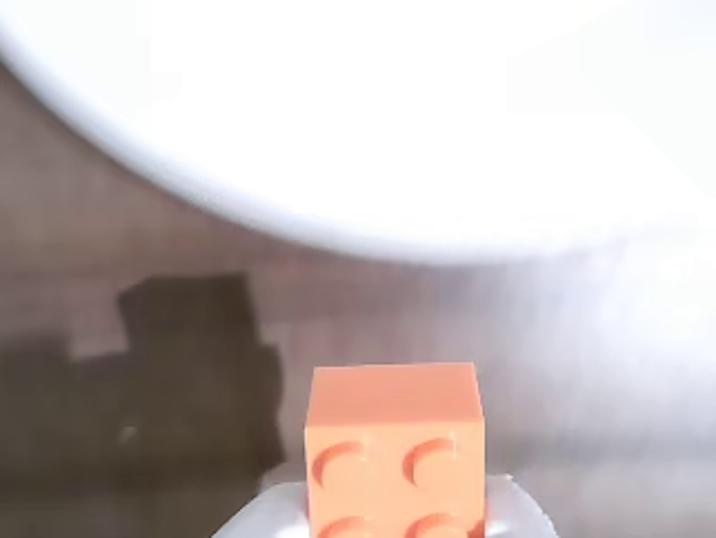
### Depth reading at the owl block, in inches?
I don't see the owl block anywhere in the frame.

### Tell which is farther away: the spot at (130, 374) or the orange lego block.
the spot at (130, 374)

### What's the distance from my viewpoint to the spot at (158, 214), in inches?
5.1 inches

